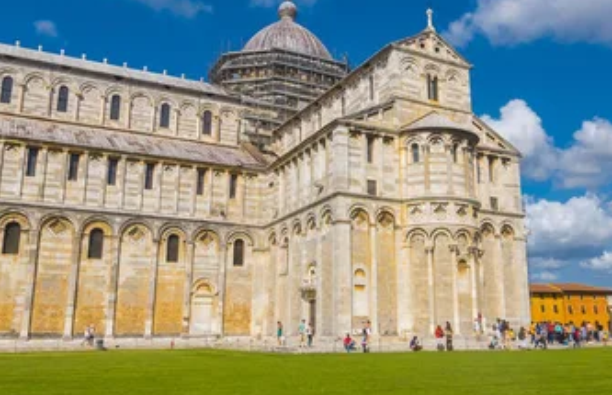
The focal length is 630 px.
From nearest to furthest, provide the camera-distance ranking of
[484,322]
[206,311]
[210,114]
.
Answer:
[484,322]
[206,311]
[210,114]

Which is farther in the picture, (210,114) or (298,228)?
(210,114)

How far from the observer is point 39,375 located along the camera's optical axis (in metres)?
16.7

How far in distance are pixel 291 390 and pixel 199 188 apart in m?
29.7

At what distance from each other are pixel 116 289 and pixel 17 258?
18.0ft

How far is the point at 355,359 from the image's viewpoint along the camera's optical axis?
76.1ft

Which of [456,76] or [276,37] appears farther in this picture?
[276,37]

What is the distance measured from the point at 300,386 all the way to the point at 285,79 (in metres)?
42.6

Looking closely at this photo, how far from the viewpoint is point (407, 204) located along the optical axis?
35.2 metres

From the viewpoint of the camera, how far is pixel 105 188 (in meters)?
39.0

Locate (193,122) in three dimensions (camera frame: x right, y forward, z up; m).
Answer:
(-8.18, 47.61, 5.58)

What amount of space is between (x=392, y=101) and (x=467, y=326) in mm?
13157

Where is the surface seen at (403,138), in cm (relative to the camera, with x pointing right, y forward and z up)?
(560, 3592, 337)

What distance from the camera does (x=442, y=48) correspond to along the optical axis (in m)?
38.3

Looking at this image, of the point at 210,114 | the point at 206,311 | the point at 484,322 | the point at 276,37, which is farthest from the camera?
the point at 276,37

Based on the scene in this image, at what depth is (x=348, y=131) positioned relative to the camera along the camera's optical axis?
34.7m

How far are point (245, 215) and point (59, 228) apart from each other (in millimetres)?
11264

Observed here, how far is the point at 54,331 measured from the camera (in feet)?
119

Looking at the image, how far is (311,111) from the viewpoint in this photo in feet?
150

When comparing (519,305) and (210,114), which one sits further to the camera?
(210,114)

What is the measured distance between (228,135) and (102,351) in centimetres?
2150

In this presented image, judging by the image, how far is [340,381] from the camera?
14654 mm

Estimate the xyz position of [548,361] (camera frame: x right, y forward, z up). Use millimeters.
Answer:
(8056, 20550, -5426)
